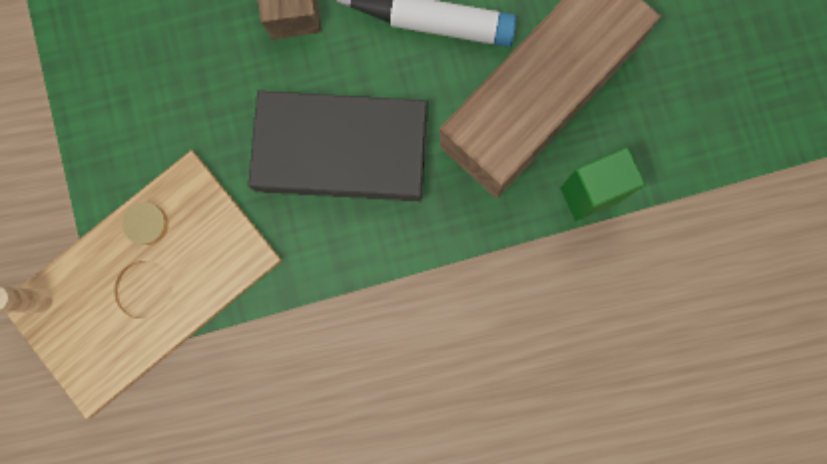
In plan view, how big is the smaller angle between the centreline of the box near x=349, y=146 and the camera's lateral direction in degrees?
~4 deg

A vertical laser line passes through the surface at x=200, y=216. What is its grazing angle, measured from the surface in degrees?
~90 deg

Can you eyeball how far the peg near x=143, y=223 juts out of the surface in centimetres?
~0.7cm

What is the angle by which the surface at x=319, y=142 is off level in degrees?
~0 deg

